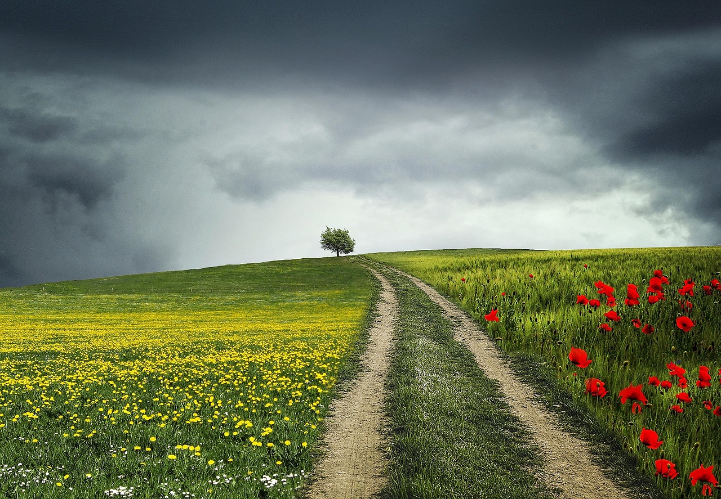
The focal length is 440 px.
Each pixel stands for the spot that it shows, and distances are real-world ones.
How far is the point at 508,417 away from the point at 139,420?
699 cm

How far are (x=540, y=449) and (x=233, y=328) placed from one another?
20.0m

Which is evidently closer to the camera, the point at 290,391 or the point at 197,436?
the point at 197,436

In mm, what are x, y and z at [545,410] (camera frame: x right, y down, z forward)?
(3551, 3092, 8422)

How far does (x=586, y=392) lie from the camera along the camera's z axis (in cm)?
844

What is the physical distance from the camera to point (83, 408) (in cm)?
919

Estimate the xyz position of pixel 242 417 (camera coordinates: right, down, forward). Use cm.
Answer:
(-226, 321, 840)

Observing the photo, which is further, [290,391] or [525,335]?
[525,335]

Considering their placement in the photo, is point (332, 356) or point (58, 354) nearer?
point (332, 356)

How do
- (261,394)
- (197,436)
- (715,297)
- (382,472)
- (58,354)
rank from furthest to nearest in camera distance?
(58,354), (715,297), (261,394), (197,436), (382,472)

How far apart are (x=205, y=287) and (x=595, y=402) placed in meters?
52.2

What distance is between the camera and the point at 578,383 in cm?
909

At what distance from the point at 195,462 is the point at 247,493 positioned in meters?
1.29

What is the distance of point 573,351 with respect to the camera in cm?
705

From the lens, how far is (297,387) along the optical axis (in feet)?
34.2

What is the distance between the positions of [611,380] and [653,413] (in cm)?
184

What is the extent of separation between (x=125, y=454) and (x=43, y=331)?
2521 centimetres

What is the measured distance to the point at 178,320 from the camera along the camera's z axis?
99.5ft

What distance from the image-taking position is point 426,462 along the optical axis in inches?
246

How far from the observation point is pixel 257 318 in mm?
30172

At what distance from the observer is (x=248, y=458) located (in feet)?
22.0

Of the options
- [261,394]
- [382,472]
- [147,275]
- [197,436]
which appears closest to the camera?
[382,472]

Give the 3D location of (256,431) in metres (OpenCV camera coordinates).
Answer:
(-1.82, 3.18, 7.65)
